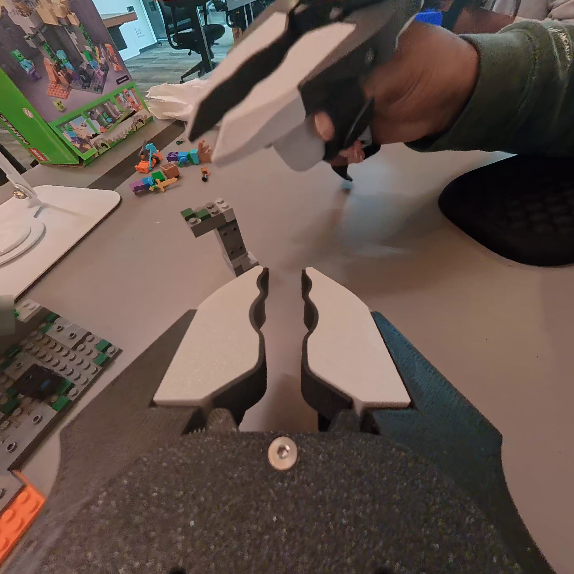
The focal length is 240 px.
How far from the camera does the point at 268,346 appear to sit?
0.177m

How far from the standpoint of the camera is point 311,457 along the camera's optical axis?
48mm

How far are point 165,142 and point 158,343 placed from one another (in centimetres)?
44.9

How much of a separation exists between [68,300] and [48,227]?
130mm

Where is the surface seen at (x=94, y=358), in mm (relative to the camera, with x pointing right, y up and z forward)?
(-139, -52, 175)

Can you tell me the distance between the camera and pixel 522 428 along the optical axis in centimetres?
13.5

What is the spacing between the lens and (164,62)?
3890 millimetres

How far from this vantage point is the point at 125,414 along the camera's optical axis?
0.058 meters

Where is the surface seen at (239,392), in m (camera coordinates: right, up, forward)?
(-0.013, -0.030, 0.067)

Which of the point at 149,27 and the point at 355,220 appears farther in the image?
the point at 149,27

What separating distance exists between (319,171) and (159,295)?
0.797ft

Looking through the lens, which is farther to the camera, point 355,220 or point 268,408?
point 355,220

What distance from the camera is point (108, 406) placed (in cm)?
6.0

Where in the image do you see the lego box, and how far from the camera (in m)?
[62, 84], 0.336 m

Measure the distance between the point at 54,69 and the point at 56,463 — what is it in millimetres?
475

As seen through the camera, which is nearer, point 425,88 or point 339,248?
point 425,88

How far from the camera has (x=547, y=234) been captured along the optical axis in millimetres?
195

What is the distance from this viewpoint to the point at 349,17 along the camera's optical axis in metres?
0.119
